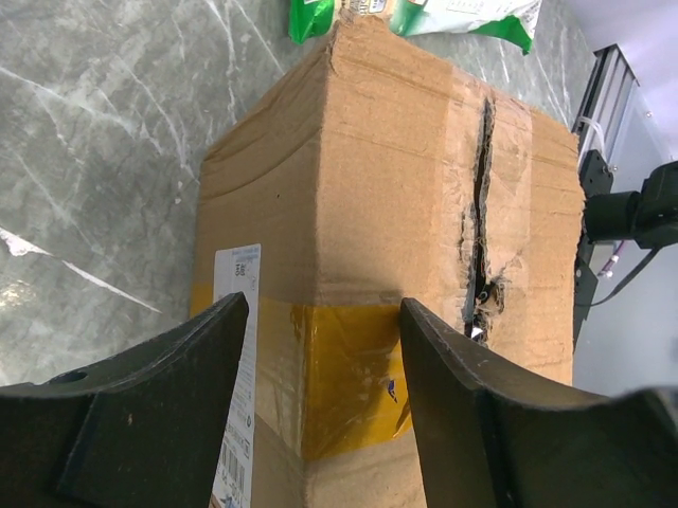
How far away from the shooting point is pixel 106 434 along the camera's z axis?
0.205 feet

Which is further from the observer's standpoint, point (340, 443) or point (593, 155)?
point (593, 155)

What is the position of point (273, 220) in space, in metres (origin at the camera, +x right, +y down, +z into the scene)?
(-0.024, -0.014, 0.157)

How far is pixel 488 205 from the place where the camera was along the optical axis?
0.17 m

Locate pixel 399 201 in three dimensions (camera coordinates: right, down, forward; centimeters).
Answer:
(2.2, -2.0, 14.8)

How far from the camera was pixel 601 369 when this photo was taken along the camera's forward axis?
1.968 ft

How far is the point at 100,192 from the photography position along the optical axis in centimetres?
25.2

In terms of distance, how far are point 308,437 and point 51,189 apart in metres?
0.21

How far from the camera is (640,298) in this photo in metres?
0.68

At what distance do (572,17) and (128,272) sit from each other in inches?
25.50

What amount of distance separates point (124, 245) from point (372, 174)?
0.19m

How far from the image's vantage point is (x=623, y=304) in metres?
0.64

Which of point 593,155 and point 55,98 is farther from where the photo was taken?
point 593,155

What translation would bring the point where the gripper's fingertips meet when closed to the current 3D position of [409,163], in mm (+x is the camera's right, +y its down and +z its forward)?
(32, -52, 1)

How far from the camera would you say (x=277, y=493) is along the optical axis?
0.465ft

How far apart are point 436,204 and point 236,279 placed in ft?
0.31

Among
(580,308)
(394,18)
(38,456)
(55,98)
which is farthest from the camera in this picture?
(580,308)

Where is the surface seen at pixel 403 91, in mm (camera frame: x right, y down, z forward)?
(24, -60, 150)

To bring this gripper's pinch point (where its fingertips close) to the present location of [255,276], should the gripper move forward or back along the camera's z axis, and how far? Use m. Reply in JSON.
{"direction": "forward", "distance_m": 0.019}

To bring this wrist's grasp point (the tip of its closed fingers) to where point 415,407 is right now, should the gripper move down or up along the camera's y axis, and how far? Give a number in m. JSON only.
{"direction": "down", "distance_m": 0.026}

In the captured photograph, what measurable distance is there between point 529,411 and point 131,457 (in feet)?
0.21

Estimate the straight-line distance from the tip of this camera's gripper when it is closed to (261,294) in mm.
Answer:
27

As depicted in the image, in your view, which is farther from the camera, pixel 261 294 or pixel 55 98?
pixel 55 98

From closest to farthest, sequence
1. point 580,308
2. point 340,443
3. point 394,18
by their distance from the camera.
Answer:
point 340,443 < point 394,18 < point 580,308

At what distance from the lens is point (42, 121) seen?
0.24 metres

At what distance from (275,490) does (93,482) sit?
93mm

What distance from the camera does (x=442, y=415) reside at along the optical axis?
0.290 feet
